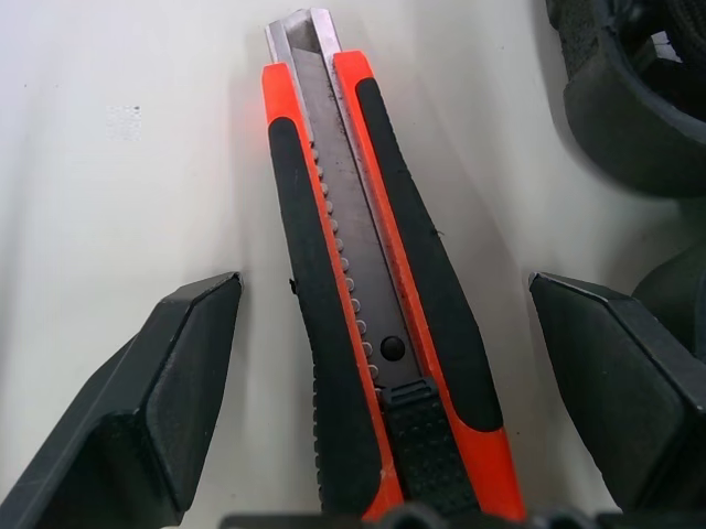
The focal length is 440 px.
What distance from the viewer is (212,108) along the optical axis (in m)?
0.113

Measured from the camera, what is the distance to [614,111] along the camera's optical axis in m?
0.093

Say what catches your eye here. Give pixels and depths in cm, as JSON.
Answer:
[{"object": "case", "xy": [629, 98], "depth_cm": 8.9}]

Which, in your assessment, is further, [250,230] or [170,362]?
[250,230]

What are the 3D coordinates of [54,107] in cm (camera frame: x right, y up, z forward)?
(-7.8, 4.2, 11.3)

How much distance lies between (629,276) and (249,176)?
9.4 cm

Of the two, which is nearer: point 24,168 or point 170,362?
point 170,362

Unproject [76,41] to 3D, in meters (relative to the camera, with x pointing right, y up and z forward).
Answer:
(-0.076, 0.062, 0.118)

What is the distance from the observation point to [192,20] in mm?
121

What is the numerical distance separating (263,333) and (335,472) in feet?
0.114

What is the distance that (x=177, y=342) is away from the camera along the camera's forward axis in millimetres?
68

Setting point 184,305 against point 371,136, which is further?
point 371,136

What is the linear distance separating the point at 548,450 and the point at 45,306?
0.115 meters

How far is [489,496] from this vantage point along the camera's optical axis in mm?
74

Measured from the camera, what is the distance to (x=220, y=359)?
0.288 feet

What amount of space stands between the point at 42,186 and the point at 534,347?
0.124m

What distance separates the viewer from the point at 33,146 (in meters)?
0.109

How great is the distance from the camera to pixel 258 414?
0.298 ft
